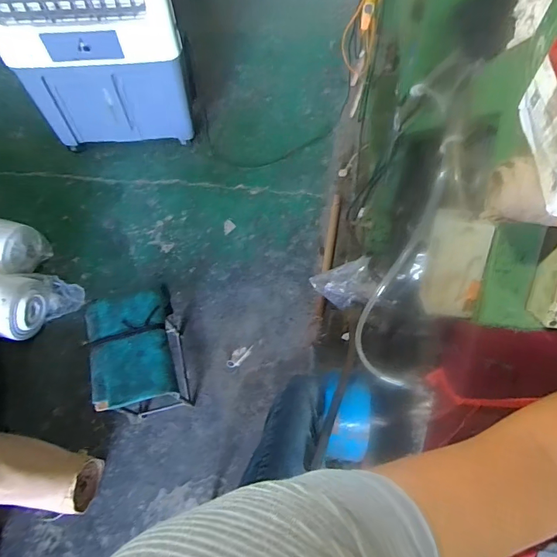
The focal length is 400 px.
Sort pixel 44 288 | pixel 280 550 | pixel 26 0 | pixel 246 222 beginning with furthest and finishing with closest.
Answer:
pixel 246 222
pixel 44 288
pixel 26 0
pixel 280 550

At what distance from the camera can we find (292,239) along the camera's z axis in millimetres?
1977

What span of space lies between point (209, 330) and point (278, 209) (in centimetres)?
68.3

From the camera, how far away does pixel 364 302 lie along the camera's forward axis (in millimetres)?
1150

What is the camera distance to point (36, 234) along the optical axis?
1.864m

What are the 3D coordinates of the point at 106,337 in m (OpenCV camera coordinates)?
(-0.550, 0.188, 1.291)

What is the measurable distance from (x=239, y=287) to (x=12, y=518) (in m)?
1.230

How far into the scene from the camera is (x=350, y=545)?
0.191 meters

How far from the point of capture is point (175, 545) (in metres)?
0.169

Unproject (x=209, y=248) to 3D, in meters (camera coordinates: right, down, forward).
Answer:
(-0.344, -0.147, 2.007)

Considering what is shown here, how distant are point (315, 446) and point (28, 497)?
1.307 m

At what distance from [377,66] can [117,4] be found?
39.49 inches

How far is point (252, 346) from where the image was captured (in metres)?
1.778

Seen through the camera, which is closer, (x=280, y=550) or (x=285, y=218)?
(x=280, y=550)

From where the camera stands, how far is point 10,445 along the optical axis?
1.418 meters

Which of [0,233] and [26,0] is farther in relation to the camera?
[0,233]

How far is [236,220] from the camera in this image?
2.042 metres

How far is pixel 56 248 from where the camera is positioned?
1970mm

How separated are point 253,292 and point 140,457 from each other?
83.2 centimetres

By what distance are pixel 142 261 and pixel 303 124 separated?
1.120 metres

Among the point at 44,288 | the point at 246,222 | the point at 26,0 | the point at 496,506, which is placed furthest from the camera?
the point at 246,222

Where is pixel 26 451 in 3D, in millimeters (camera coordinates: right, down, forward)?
(-907, 621, 1453)

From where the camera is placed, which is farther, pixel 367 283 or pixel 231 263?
pixel 231 263
